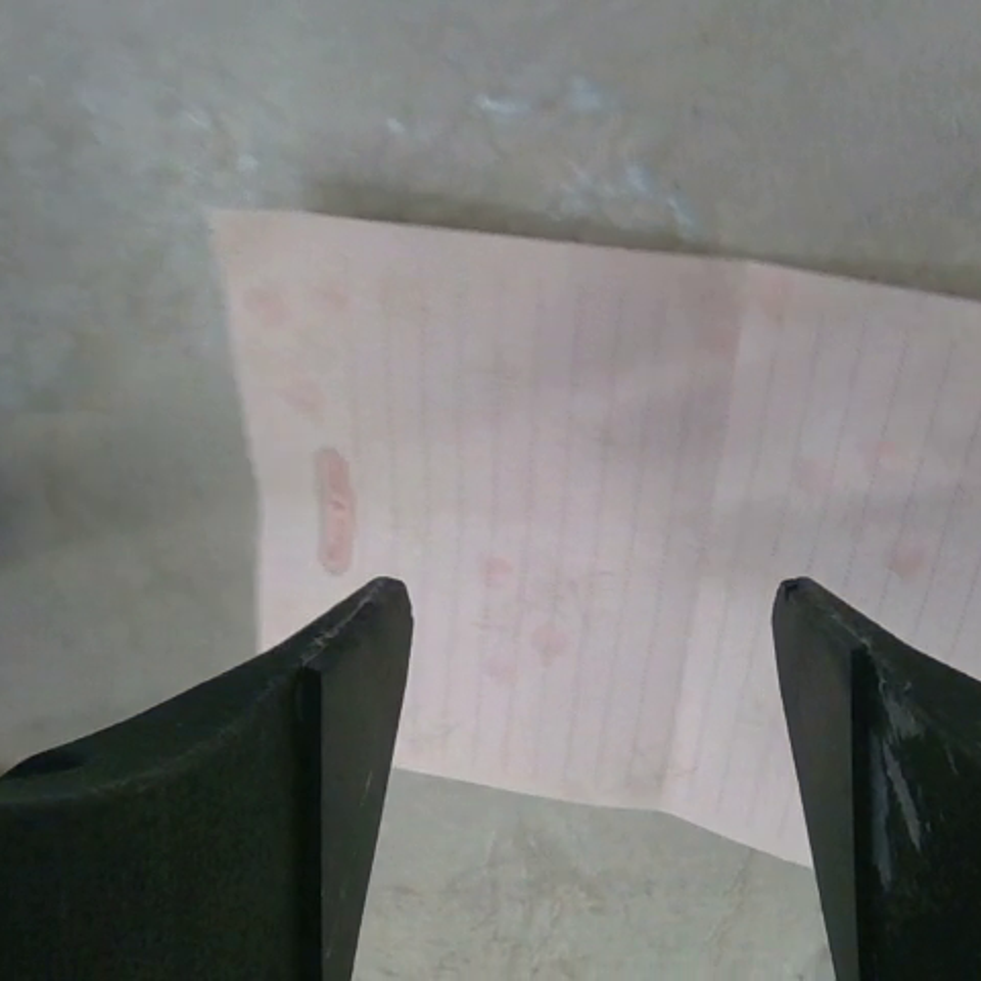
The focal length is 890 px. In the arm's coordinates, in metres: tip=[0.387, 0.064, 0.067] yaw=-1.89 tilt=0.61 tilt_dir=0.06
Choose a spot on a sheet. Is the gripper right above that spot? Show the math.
Sheet: at (581, 434)
Going straight down, the gripper lands at: (657, 553)
Gap right in the image ~ -0.017 m
Gap up in the image ~ 0.027 m
Image right, in the arm's axes = (cos(yaw), sin(yaw)) = (cos(-1.89), sin(-1.89)) = (-0.314, -0.949)
Image up, in the arm's axes = (-sin(yaw), cos(yaw)) = (0.949, -0.314)
Move = gap right * image right + gap up * image up = -0.017 * (-0.314, -0.949) + 0.027 * (0.949, -0.314) = (0.031, 0.008) m
New position = tip + move = (0.387, 0.064) + (0.031, 0.008) = (0.418, 0.072) m
Length of the move = sqrt(0.031**2 + 0.008**2) = 0.032 m
Lined up (within 0.02 m)? 0.032 >= 0.02, so no
